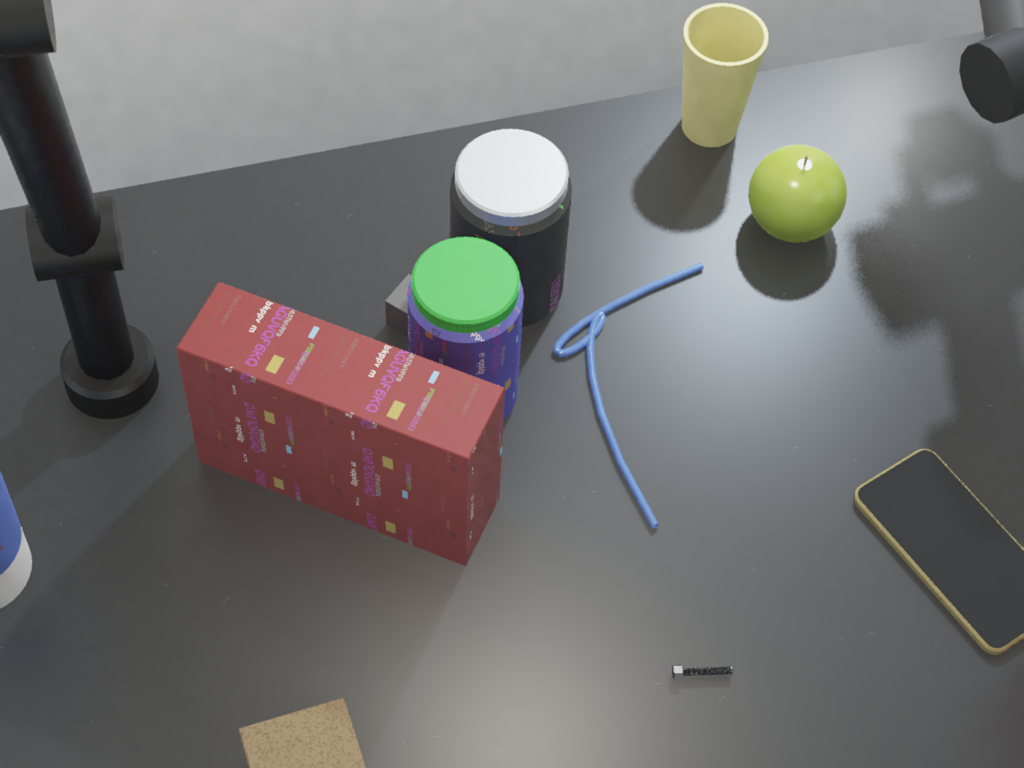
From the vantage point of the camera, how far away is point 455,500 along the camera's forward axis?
128.8 cm

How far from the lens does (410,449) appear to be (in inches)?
49.52

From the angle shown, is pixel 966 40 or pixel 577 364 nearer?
pixel 577 364

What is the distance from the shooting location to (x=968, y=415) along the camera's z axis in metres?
1.45

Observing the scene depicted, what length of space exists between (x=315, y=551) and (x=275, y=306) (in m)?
0.19

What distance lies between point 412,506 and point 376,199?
327 mm

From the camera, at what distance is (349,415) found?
4.116 ft

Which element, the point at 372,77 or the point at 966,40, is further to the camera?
the point at 372,77

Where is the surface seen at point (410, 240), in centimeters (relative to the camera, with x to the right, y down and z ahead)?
(-8.1, -11.5, 152.2)

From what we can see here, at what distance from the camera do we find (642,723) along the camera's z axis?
1299 millimetres

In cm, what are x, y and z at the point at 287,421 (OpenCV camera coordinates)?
(-15.3, 2.6, 129.6)

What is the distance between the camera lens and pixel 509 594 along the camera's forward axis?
53.16 inches

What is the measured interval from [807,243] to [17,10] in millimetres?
763

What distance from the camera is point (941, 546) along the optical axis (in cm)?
137.4

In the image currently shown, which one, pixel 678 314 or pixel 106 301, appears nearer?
pixel 106 301

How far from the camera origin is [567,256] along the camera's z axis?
59.78 inches

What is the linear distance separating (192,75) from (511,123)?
1.461ft
